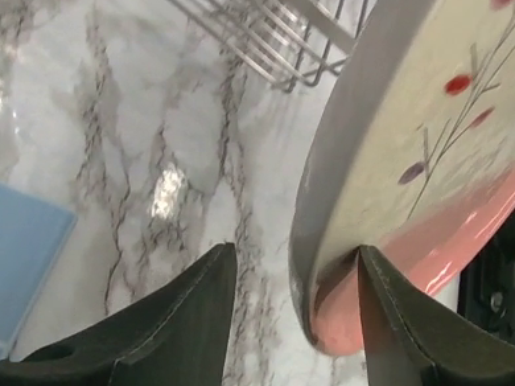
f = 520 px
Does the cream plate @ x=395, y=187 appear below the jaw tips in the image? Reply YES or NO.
NO.
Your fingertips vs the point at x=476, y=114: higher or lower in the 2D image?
Lower.
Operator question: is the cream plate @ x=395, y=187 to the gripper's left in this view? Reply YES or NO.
NO.
